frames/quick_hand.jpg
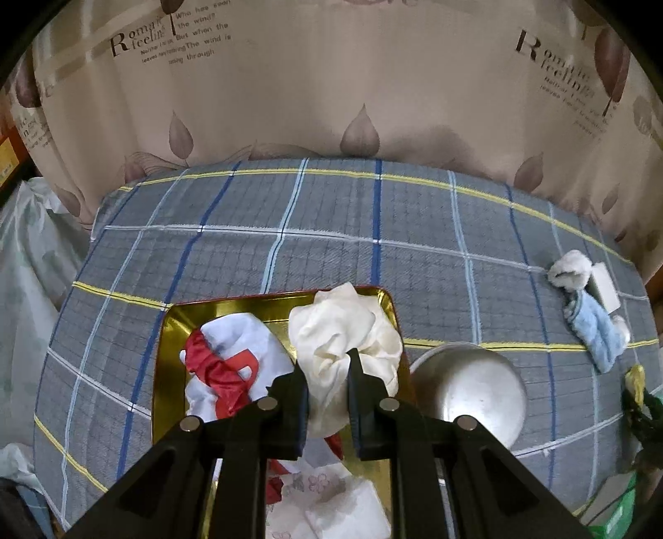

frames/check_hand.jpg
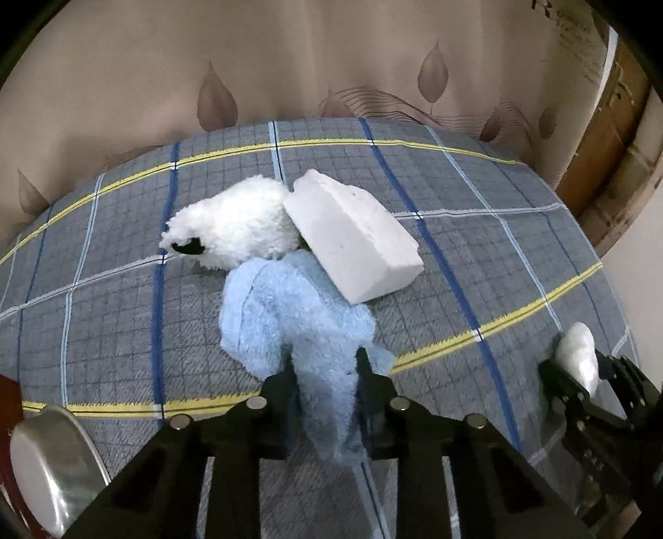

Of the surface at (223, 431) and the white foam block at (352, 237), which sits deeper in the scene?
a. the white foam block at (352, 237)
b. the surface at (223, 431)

a

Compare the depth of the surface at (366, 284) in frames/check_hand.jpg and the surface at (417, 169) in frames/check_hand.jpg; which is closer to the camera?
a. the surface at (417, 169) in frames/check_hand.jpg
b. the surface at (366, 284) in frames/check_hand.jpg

b

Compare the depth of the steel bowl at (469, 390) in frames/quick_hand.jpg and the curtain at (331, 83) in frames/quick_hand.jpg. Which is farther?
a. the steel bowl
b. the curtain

b

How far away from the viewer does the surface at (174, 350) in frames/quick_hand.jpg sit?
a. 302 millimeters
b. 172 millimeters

b

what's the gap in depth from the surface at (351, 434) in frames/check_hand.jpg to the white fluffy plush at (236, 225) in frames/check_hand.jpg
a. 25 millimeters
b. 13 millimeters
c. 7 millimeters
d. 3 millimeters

a

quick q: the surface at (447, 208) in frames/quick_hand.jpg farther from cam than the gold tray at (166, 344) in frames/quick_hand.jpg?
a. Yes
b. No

a

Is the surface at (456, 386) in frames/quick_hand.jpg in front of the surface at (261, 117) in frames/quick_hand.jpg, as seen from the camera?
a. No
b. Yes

b

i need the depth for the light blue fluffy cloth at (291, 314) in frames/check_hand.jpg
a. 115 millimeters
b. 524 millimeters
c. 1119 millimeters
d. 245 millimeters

a

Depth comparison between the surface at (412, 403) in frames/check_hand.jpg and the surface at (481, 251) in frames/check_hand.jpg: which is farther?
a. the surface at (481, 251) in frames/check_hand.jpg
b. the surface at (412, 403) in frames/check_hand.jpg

a

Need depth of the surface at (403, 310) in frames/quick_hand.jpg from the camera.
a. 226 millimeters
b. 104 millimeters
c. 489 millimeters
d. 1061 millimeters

a

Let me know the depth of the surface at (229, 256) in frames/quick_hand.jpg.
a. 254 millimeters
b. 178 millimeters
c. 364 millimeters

a

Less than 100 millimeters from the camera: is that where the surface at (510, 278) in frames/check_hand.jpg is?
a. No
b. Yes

a

